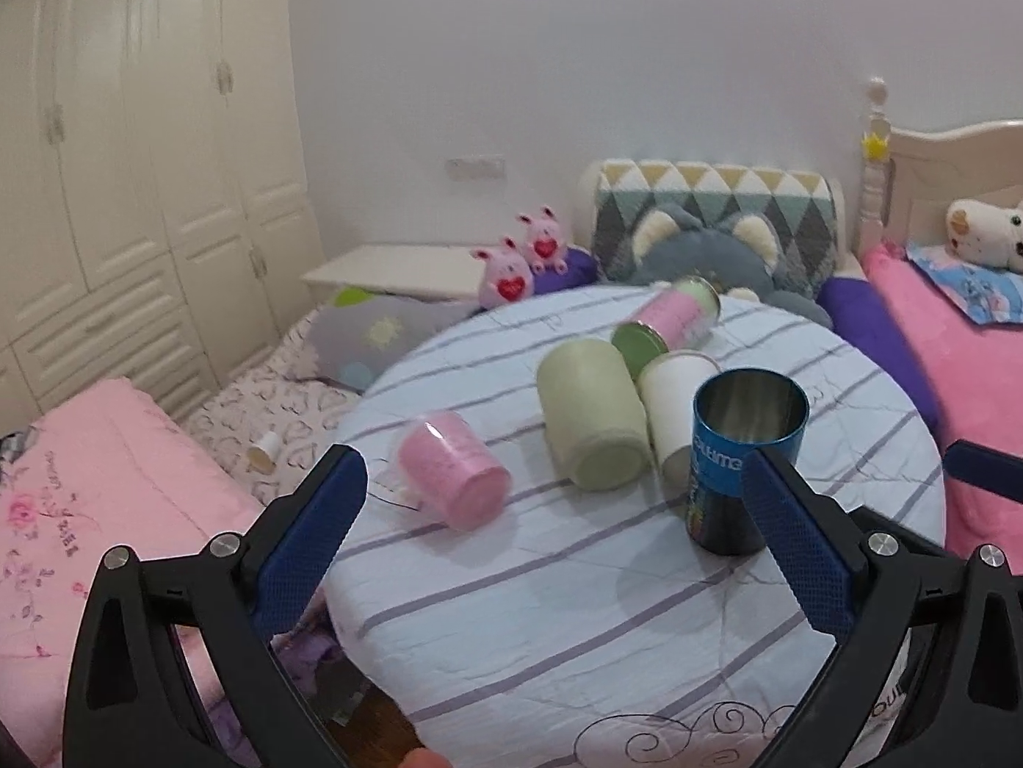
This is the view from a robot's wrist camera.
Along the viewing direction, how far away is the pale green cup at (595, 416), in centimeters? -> 30
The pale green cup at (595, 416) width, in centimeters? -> 7
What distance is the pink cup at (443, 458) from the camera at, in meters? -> 0.28
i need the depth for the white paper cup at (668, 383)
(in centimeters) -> 33
